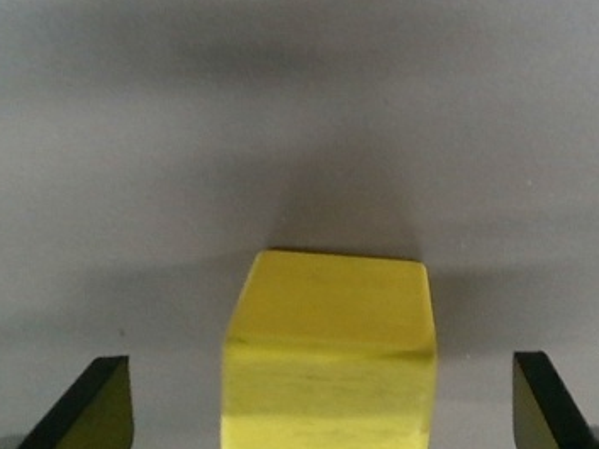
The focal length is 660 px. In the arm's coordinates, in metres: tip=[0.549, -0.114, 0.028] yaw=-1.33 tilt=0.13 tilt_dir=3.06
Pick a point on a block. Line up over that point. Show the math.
Block: at (330, 405)
Spot straight below the gripper: (322, 366)
Error right in the image ~ 0.002 m
Error up in the image ~ -0.004 m
Image right, in the arm's axes = (cos(yaw), sin(yaw)) = (cos(-1.33), sin(-1.33)) = (0.238, -0.971)
Image up, in the arm's axes = (-sin(yaw), cos(yaw)) = (0.971, 0.238)
Move = error right * image right + error up * image up = 0.002 * (0.238, -0.971) + (-0.004) * (0.971, 0.238) = (-0.003, -0.003) m
New position = tip + move = (0.549, -0.114) + (-0.003, -0.003) = (0.546, -0.117) m
Length of the move = sqrt((-0.003)**2 + (-0.003)**2) = 0.004 m
Lined up to begin with (within 0.02 m)? 0.004 < 0.02, so yes
